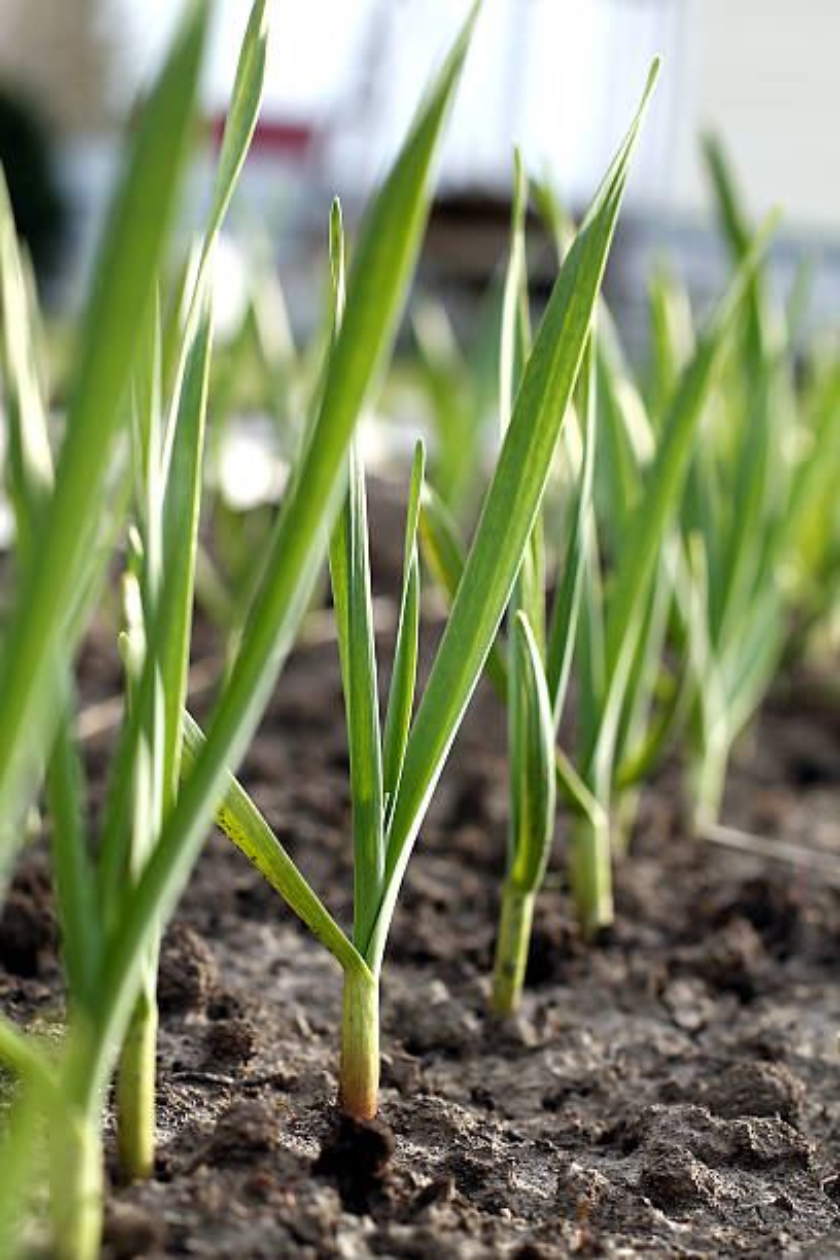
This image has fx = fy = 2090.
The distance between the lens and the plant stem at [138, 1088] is 16.6 inches.
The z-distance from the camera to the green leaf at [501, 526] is 18.0 inches.
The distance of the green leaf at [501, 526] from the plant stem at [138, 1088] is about 5.6 inches.
